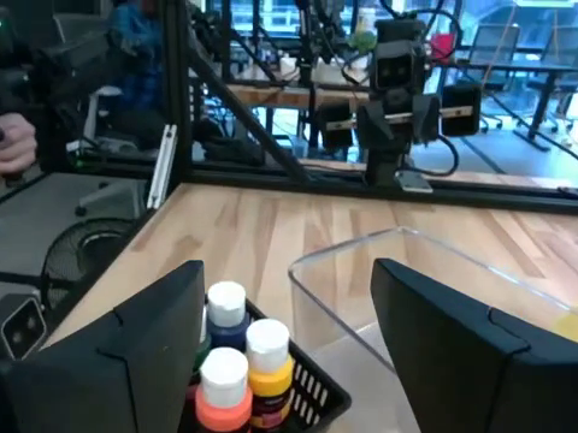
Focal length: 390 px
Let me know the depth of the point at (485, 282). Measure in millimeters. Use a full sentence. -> The point at (485, 282) appears at a camera distance of 492 mm.
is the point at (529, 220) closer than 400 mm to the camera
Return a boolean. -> False
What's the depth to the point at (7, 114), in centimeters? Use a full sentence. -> From the lens, the point at (7, 114) is about 52.5 cm away.
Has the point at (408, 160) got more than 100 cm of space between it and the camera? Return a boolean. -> False
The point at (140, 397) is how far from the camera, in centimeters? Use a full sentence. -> The distance between the lens and the point at (140, 397) is 6.2 cm.
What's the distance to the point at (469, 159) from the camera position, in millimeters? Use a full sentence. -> From the viewpoint of this photo, the point at (469, 159) is 3539 mm away.
